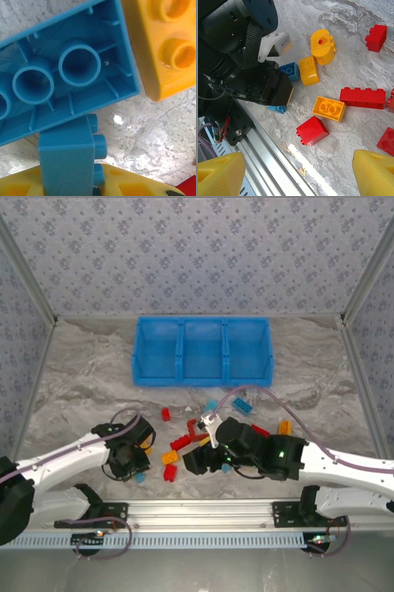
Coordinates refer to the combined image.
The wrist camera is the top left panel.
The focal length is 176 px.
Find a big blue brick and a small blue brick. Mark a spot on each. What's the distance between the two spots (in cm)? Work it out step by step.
Big blue brick: pixel (34, 80), depth ≈ 7.2 cm
Small blue brick: pixel (68, 165), depth ≈ 6.1 cm
Gap across the image ≈ 3.4 cm
Depth gap = 7.2 - 6.1 = 1.1 cm
Distance = √(gap across the image² + depth gap²) = √(3.4² + 1.1²) = 3.6 cm
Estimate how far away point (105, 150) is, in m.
0.067
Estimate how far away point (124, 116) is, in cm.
9.1
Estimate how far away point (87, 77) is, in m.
0.060
